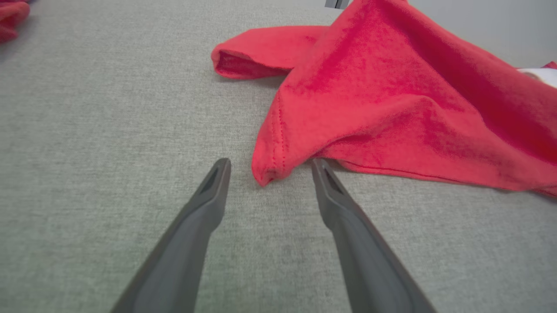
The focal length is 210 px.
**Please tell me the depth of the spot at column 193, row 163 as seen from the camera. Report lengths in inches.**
4.9 inches

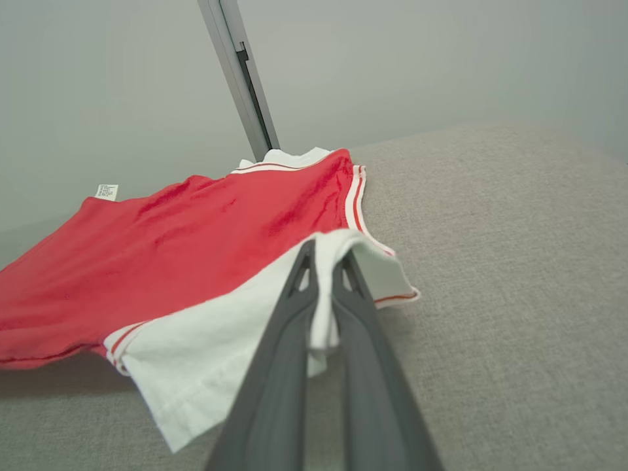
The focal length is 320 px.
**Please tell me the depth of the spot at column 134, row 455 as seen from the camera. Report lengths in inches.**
7.1 inches

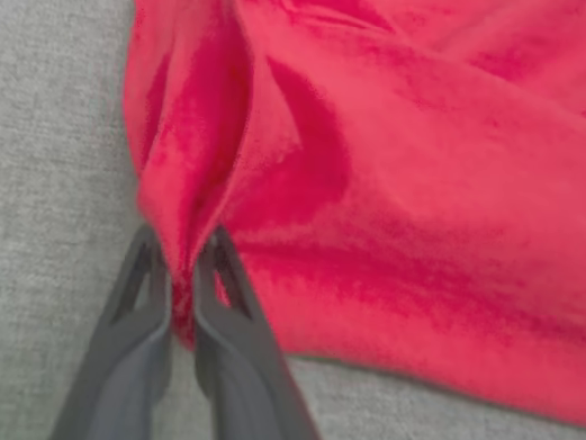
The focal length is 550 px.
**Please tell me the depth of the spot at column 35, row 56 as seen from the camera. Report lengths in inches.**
5.0 inches

